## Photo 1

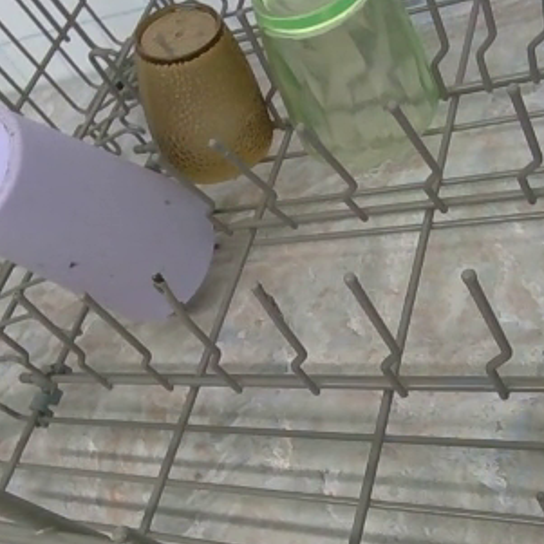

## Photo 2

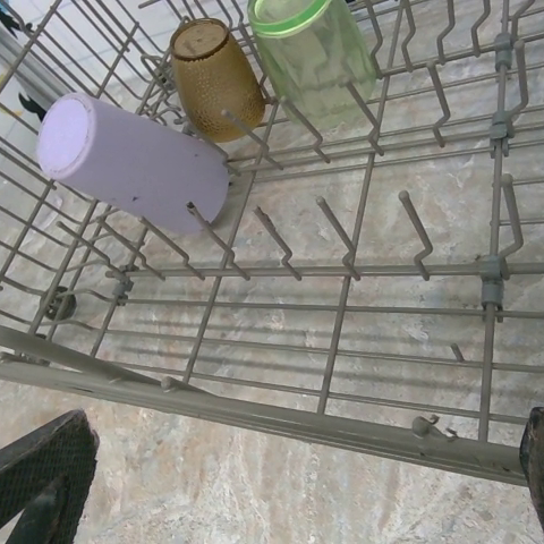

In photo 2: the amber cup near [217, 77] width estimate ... 0.065 m.
